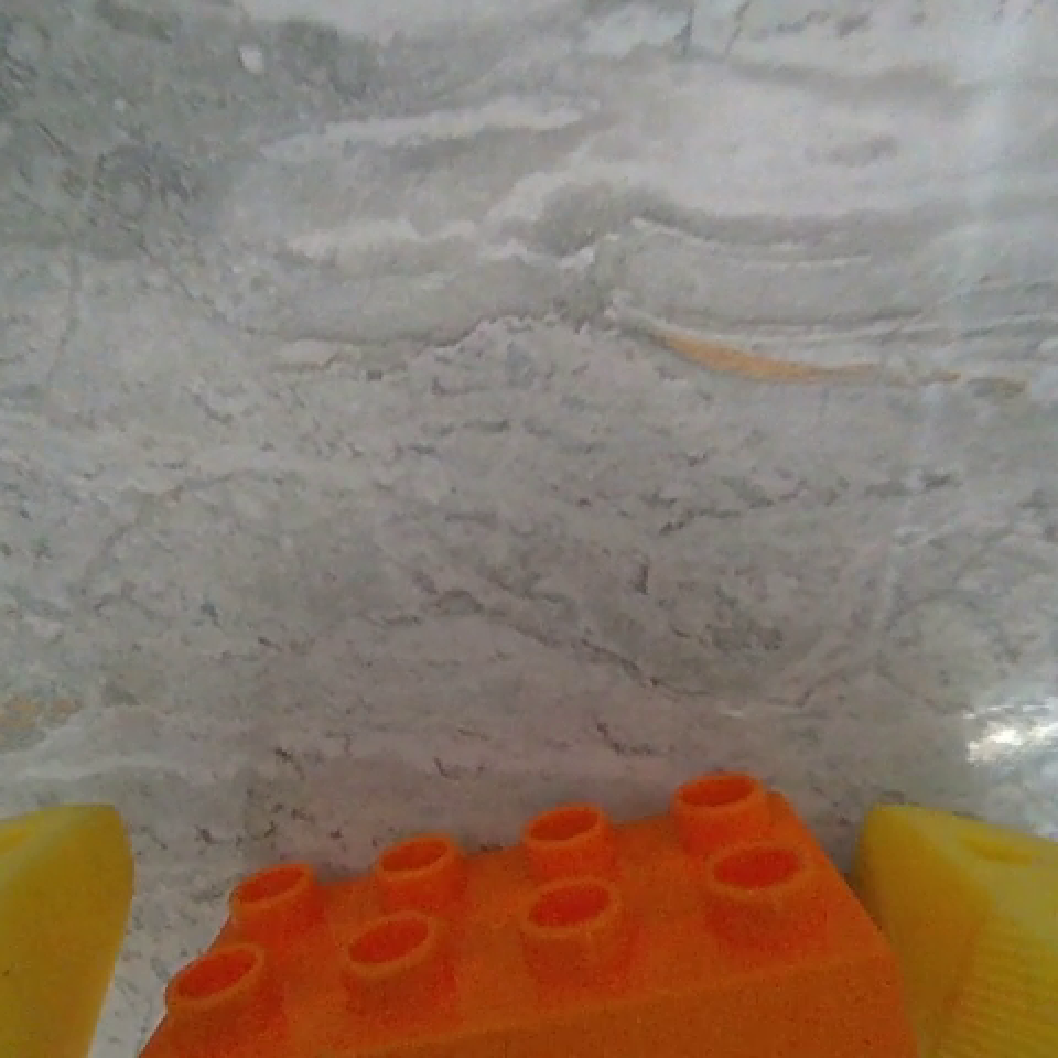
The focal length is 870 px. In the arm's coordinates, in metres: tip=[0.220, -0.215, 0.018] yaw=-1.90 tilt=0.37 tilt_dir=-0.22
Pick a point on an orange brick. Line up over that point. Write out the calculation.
Orange brick: at (556, 970)
Spot straight below the gripper: (490, 855)
Error right in the picture ≈ 0.006 m
Error up in the picture ≈ 0.000 m
Picture right, in the arm's axes = (cos(yaw), sin(yaw)) = (cos(-1.90), sin(-1.90)) = (-0.323, -0.946)
Picture up, in the arm's axes = (-sin(yaw), cos(yaw)) = (0.946, -0.323)
Move = error right × picture right + error up × picture up = 0.006 × (-0.323, -0.946) + 0.000 × (0.946, -0.323) = (-0.002, -0.006) m
Target = tip + move = (0.220, -0.215) + (-0.002, -0.006) = (0.218, -0.221) m
Distance to move = √((-0.002)² + (-0.006)²) = 0.006 m
Lined up before the move (within 0.02 m)? 0.006 < 0.02, so yes
